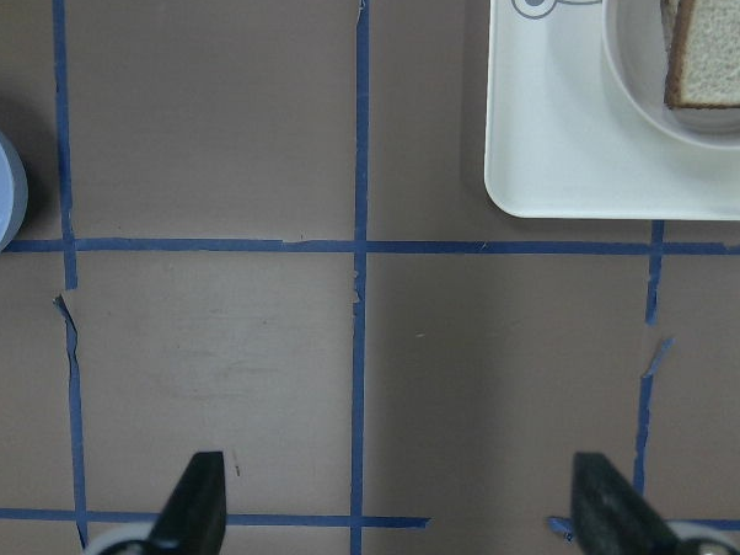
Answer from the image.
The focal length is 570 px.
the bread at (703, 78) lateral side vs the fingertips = Right
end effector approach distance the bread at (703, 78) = 0.277 m
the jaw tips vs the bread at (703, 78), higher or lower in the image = Lower
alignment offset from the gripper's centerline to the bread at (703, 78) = Right 0.244 m / up 0.162 m
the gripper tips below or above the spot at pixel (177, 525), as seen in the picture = Above
